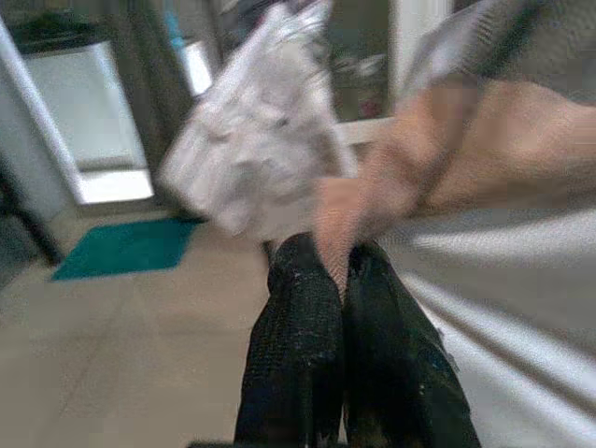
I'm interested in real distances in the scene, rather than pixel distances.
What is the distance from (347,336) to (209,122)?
433 millimetres

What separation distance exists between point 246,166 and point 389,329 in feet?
1.348

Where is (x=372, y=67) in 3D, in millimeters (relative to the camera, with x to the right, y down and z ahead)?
(201, -422, 1015)

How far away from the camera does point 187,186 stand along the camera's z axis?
0.496m

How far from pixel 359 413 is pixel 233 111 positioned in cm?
42.4

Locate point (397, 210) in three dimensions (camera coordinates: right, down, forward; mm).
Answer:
(20, -3, 78)

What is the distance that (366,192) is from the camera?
76 mm

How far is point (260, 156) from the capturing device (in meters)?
0.445

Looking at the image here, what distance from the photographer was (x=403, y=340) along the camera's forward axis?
59 millimetres

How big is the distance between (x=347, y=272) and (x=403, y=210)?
1.9 centimetres

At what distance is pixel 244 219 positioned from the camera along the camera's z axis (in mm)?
507

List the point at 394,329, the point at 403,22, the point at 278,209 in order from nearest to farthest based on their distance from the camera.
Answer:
the point at 394,329
the point at 278,209
the point at 403,22

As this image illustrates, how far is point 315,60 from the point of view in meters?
0.407

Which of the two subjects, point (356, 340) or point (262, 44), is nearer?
point (356, 340)

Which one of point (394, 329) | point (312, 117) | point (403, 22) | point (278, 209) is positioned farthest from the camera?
point (403, 22)

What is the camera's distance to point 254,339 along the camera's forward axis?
0.208 ft

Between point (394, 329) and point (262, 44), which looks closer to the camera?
point (394, 329)

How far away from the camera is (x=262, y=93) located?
1.397 feet

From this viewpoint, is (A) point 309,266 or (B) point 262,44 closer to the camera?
(A) point 309,266

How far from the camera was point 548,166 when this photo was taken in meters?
0.070

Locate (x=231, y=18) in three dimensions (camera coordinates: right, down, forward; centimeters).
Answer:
(-8.5, -26.0, 47.5)

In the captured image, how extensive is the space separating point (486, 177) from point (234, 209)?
440 mm
